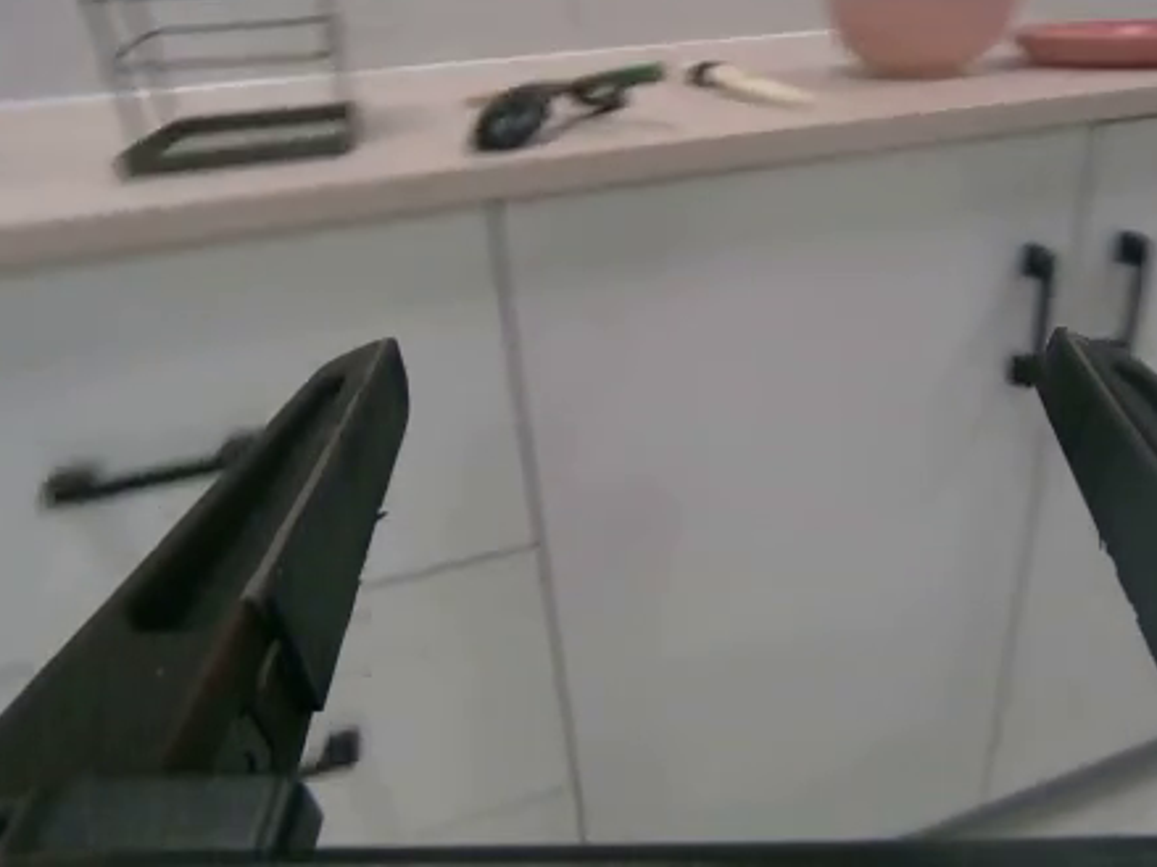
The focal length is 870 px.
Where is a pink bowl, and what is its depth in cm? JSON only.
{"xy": [921, 19], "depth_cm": 60.4}
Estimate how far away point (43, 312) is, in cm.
40.7
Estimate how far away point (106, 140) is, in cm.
58.3
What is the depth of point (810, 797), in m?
0.753
